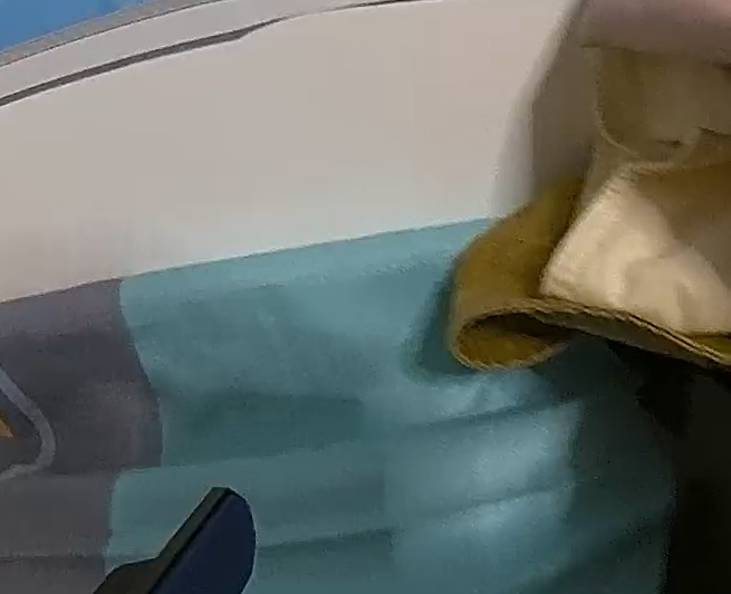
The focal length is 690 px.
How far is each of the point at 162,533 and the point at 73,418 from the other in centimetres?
7.8

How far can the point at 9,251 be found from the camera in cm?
28.3

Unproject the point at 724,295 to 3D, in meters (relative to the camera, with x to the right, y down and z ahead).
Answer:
(0.088, 0.000, 0.154)

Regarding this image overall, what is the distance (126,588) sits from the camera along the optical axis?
0.279 feet

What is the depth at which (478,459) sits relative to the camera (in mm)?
238

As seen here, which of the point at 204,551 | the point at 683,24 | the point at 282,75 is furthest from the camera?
the point at 282,75

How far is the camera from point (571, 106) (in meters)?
0.25

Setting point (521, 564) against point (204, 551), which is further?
point (521, 564)

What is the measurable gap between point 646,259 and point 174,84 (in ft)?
0.58

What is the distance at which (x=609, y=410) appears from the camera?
0.23m

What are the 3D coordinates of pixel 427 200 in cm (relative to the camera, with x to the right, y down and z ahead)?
(2.4, -3.8, 27.3)

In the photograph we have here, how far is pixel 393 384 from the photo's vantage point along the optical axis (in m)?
0.27

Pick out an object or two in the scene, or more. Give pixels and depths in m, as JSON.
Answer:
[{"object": "teal bed sheet", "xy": [345, 423], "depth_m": 0.266}]

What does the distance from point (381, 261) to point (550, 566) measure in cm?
13.6

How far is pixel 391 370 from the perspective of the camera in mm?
272

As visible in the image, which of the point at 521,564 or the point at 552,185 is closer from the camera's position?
the point at 521,564

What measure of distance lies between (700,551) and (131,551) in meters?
0.20

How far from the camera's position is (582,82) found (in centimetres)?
24.0
